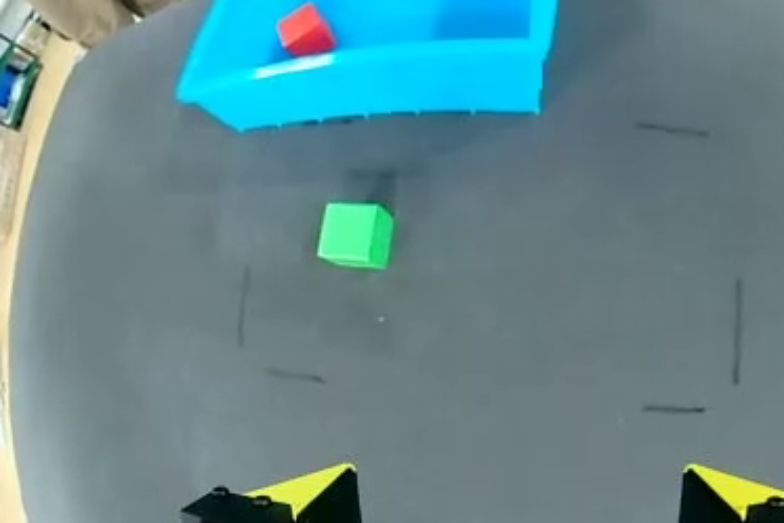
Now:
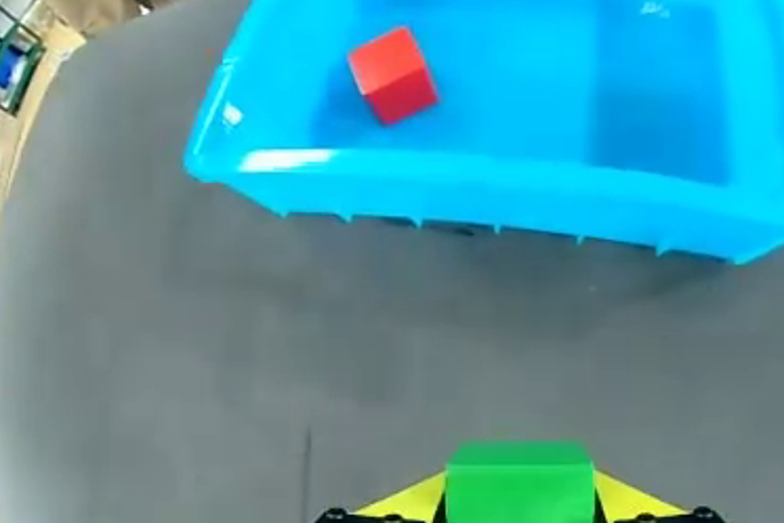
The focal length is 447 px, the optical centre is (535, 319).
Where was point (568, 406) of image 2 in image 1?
[410, 221]
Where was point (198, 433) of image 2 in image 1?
[178, 289]
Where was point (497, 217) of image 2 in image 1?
[367, 105]
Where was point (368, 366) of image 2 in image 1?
[288, 214]
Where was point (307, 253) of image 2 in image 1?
[256, 152]
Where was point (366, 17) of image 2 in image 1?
[298, 0]
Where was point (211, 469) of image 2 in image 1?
[184, 313]
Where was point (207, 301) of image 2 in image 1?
[191, 197]
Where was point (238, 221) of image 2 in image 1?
[214, 142]
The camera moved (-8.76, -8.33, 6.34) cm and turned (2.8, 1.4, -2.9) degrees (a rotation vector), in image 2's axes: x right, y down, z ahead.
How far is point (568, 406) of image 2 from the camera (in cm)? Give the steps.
In image 1: (410, 221)
Lens distortion: small
Without the rotation = (410, 221) rotated by (-2.8, -1.4, 2.9) degrees = (404, 237)
Parallax in y = 237 - 406 = -169 px
Pixels from centre = 237 - 319 = -82 px
Depth = (focal length * move down - pixels from centre * move ahead) / parallax = (447 * (-8.33) - (-82) * 6.34) / (-169) = (-3723.51 - (-519.88)) / (-169) = -3203.63 / (-169) = 19.0 cm
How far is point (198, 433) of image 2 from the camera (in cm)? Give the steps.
In image 1: (178, 289)
Lens distortion: too large to triangulate
Depth by eye ≈ 17.9 cm
